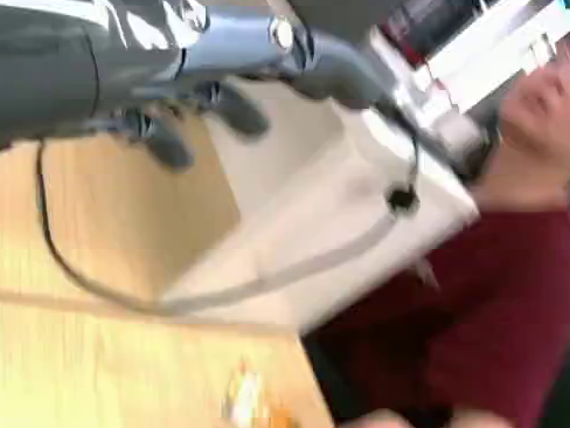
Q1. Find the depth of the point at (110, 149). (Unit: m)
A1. 0.555 m

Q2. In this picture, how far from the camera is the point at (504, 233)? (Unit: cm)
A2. 66.1 cm

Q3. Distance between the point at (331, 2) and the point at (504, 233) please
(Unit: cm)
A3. 39.1 cm

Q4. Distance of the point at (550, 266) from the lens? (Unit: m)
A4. 0.625 m

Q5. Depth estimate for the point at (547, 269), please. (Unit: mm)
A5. 622 mm

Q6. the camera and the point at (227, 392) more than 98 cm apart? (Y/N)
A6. N

